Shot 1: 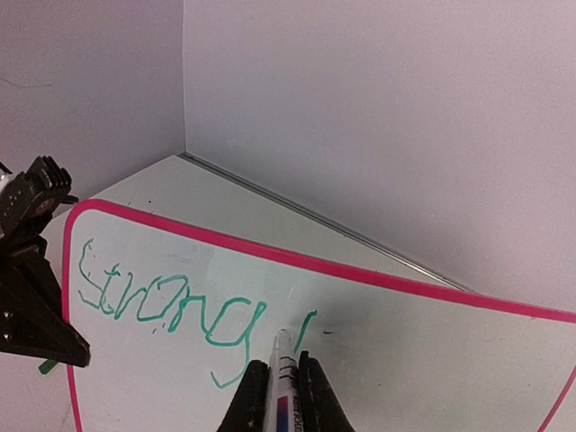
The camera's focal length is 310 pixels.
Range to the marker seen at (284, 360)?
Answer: Approx. 3.6 inches
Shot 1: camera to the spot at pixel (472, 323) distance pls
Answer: Approx. 5.8 inches
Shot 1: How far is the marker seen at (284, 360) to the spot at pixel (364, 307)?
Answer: Approx. 3.0 inches
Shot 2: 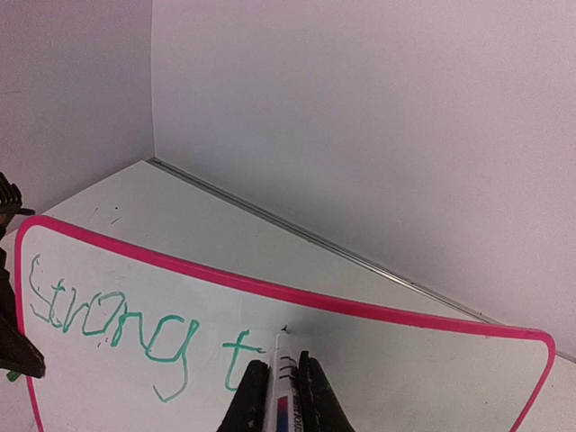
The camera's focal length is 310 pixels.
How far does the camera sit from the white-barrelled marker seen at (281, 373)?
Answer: Approx. 3.2 inches
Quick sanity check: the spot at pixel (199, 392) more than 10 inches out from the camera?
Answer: No
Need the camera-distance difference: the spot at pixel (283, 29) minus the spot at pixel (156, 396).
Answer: Approx. 11.6 inches
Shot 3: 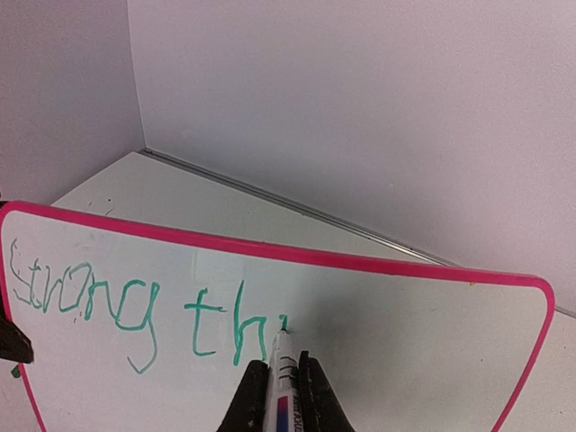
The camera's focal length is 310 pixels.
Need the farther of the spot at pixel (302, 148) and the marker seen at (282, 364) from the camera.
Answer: The spot at pixel (302, 148)
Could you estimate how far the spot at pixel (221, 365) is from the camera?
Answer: Approx. 5.5 inches
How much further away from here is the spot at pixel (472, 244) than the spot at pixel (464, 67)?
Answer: Approx. 5.3 inches
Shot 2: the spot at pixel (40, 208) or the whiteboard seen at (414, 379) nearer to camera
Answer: The whiteboard seen at (414, 379)
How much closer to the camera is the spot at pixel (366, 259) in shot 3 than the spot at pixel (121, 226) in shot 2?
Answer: 15.6 inches
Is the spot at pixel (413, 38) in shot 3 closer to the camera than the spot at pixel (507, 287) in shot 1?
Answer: Yes
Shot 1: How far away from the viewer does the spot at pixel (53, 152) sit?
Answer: Approx. 19.3 inches
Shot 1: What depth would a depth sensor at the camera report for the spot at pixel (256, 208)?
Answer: Approx. 24.0 inches
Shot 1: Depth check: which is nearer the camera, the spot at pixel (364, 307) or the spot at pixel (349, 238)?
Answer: The spot at pixel (364, 307)
